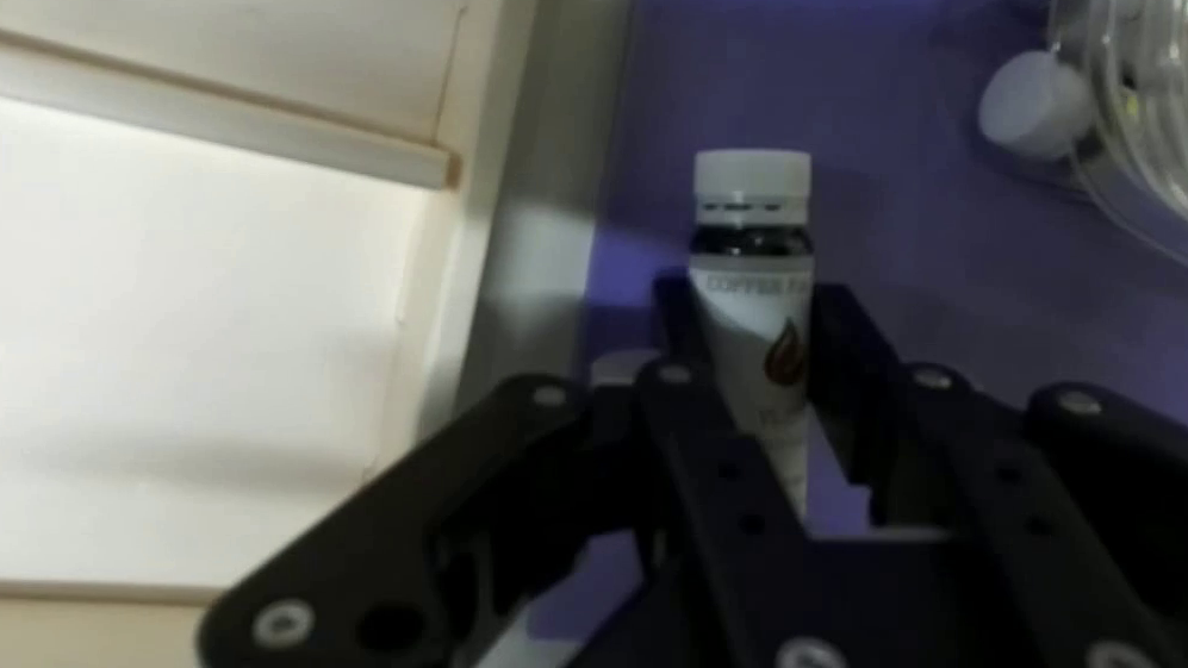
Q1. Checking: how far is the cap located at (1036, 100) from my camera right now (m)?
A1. 0.192 m.

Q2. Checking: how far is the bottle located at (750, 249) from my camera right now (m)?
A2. 0.155 m.

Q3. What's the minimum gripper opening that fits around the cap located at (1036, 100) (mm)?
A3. 23 mm.

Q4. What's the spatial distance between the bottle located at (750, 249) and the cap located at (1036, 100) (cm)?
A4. 8.5 cm.

